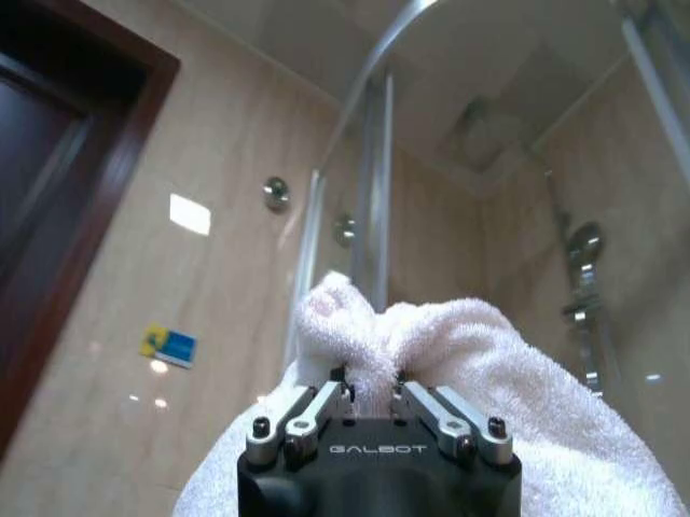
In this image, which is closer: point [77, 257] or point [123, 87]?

point [77, 257]

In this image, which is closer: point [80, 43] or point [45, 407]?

point [45, 407]

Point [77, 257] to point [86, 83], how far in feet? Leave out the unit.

1.8

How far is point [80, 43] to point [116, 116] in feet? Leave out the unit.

0.7

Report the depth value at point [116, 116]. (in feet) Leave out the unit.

4.0

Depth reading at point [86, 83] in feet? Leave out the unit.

4.0

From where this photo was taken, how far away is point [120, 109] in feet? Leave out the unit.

4.0

